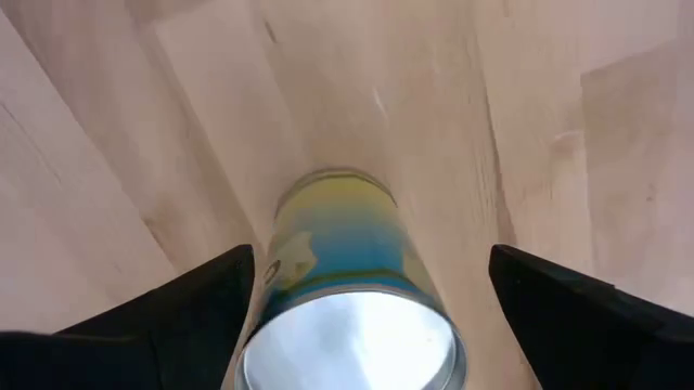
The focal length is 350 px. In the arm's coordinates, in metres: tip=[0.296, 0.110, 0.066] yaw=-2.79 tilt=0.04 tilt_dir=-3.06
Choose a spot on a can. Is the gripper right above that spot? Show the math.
Can: at (345, 293)
Where the gripper would land: (378, 256)
Error right in the image ≈ -0.011 m
Error up in the image ≈ 0.001 m
Image right, in the arm's axes = (cos(yaw), sin(yaw)) = (cos(-2.79), sin(-2.79)) = (-0.939, -0.344)
Image up, in the arm's axes = (-sin(yaw), cos(yaw)) = (0.344, -0.939)
Move = error right · image right + error up · image up = -0.011 · (-0.939, -0.344) + 0.001 · (0.344, -0.939) = (0.011, 0.003) m
New position = tip + move = (0.296, 0.110) + (0.011, 0.003) = (0.307, 0.113) m
Length of the move = √(0.011² + 0.003²) = 0.011 m
Lined up (within 0.02 m)? 0.011 < 0.02, so yes
